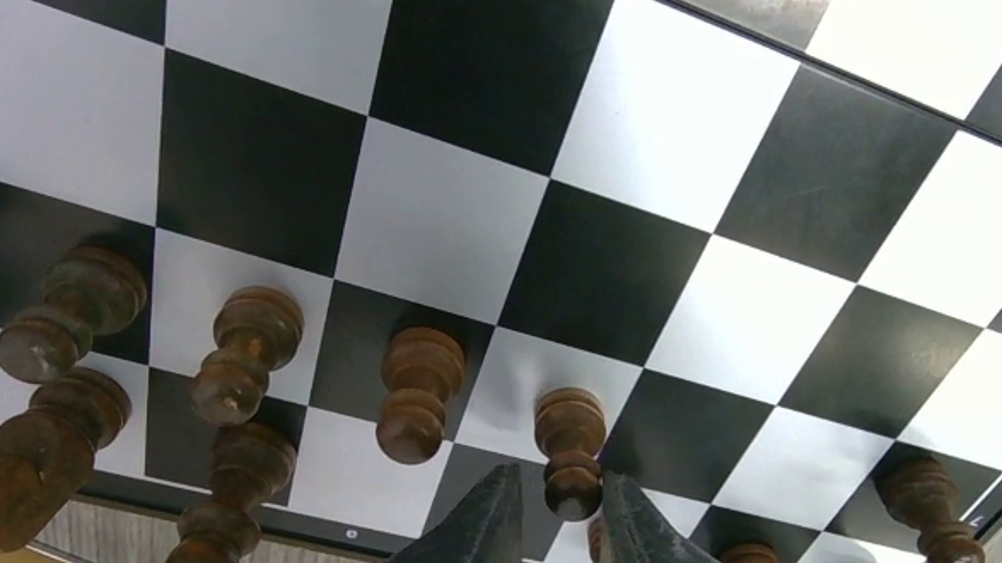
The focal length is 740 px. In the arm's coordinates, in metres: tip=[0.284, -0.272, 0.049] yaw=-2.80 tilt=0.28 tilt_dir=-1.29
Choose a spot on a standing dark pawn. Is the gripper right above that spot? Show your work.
Standing dark pawn: pixel (570, 454)
Spot straight below the gripper: (554, 482)
Gap right in the image ≈ 0.003 m
Gap up in the image ≈ 0.008 m
Image right, in the arm's axes = (cos(yaw), sin(yaw)) = (cos(-2.80), sin(-2.80)) = (-0.942, -0.335)
Image up, in the arm's axes = (-sin(yaw), cos(yaw)) = (0.335, -0.942)
Move = gap right × image right + gap up × image up = 0.003 × (-0.942, -0.335) + 0.008 × (0.335, -0.942) = (0.000, -0.009) m
Target = tip + move = (0.284, -0.272) + (0.000, -0.009) = (0.284, -0.281) m
Length of the move = √(0.000² + (-0.009)²) = 0.009 m
Lined up (within 0.02 m)? 0.009 < 0.02, so yes
